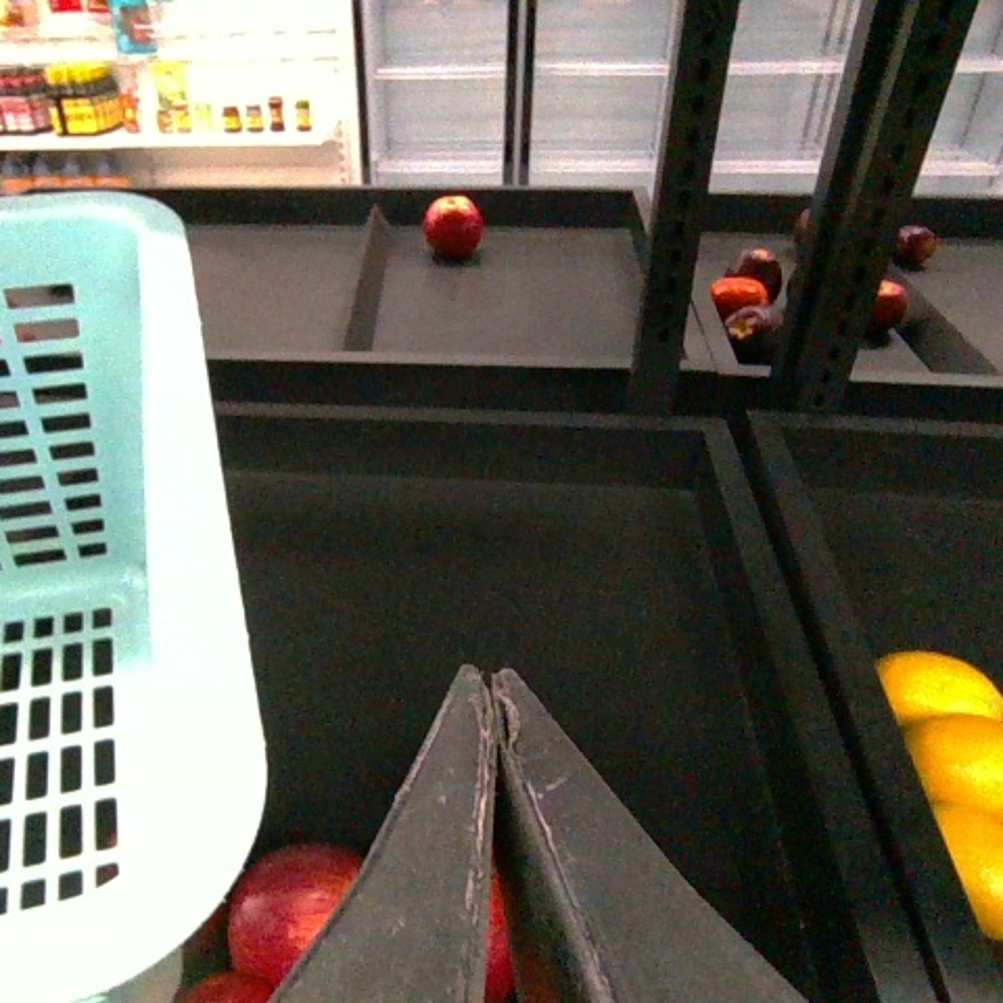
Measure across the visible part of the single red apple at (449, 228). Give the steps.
Physical span ~ 10.0 cm
Edge pixels: (423, 228), (483, 228)
Span in pixels = 483 - 423 = 60 px
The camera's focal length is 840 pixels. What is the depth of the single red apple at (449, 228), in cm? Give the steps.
Distance from the camera = focal length * physical span / span in pixels = 840 * 10.0 / 60 = 140.0 cm
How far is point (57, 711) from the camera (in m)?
0.37
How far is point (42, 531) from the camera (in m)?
0.40
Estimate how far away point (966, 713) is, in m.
0.53
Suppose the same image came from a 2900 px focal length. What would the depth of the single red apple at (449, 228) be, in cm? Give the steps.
Distance from the camera = focal length * physical span / span in pixels = 2900 * 10.0 / 60 = 483.3 cm
